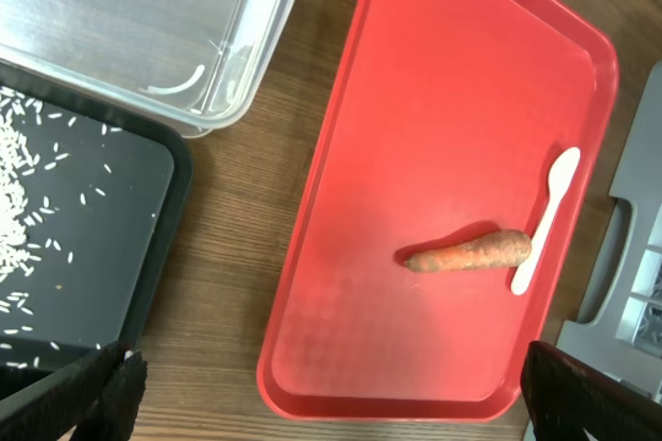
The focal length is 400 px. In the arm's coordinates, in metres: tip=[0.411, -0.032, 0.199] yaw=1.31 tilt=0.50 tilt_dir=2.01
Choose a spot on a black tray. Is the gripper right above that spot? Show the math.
Black tray: at (91, 294)
Where the gripper would land: (219, 229)
Gap right in the image ~ -0.084 m
Gap up in the image ~ -0.038 m
Image right, in the arm's axes = (cos(yaw), sin(yaw)) = (cos(1.31), sin(1.31)) = (0.258, 0.966)
Image up, in the arm's axes = (-sin(yaw), cos(yaw)) = (-0.966, 0.258)
Move = gap right * image right + gap up * image up = -0.084 * (0.258, 0.966) + (-0.038) * (-0.966, 0.258) = (0.015, -0.091) m
Goal = tip + move = (0.411, -0.032) + (0.015, -0.091) = (0.426, -0.123) m
Length of the move = sqrt(0.015**2 + (-0.091)**2) = 0.092 m
Lined up (within 0.02 m)? 0.092 >= 0.02, so no
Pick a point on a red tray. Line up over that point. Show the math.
Red tray: at (477, 81)
Where the gripper would land: (219, 229)
Gap right in the image ~ 0.222 m
Gap up in the image ~ 0.121 m
Image right, in the arm's axes = (cos(yaw), sin(yaw)) = (cos(1.31), sin(1.31)) = (0.258, 0.966)
Image up, in the arm's axes = (-sin(yaw), cos(yaw)) = (-0.966, 0.258)
Move = gap right * image right + gap up * image up = 0.222 * (0.258, 0.966) + 0.121 * (-0.966, 0.258) = (-0.060, 0.246) m
Goal = tip + move = (0.411, -0.032) + (-0.060, 0.246) = (0.351, 0.214) m
Length of the move = sqrt((-0.060)**2 + 0.246**2) = 0.253 m
Lined up to begin with (within 0.02 m)? 0.253 >= 0.02, so no
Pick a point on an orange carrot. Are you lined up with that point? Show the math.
Orange carrot: at (499, 250)
Where the gripper would land: (219, 229)
Gap right in the image ~ 0.238 m
Gap up in the image ~ -0.027 m
Image right, in the arm's axes = (cos(yaw), sin(yaw)) = (cos(1.31), sin(1.31)) = (0.258, 0.966)
Image up, in the arm's axes = (-sin(yaw), cos(yaw)) = (-0.966, 0.258)
Move = gap right * image right + gap up * image up = 0.238 * (0.258, 0.966) + (-0.027) * (-0.966, 0.258) = (0.087, 0.223) m
Goal = tip + move = (0.411, -0.032) + (0.087, 0.223) = (0.498, 0.191) m
Length of the move = sqrt(0.087**2 + 0.223**2) = 0.239 m
Lined up (within 0.02 m)? 0.239 >= 0.02, so no
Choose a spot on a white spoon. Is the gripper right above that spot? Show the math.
White spoon: at (565, 165)
Where the gripper would land: (219, 229)
Gap right in the image ~ 0.334 m
Gap up in the image ~ 0.049 m
Image right, in the arm's axes = (cos(yaw), sin(yaw)) = (cos(1.31), sin(1.31)) = (0.258, 0.966)
Image up, in the arm's axes = (-sin(yaw), cos(yaw)) = (-0.966, 0.258)
Move = gap right * image right + gap up * image up = 0.334 * (0.258, 0.966) + 0.049 * (-0.966, 0.258) = (0.039, 0.335) m
Goal = tip + move = (0.411, -0.032) + (0.039, 0.335) = (0.450, 0.303) m
Length of the move = sqrt(0.039**2 + 0.335**2) = 0.337 m
Lined up (within 0.02 m)? 0.337 >= 0.02, so no
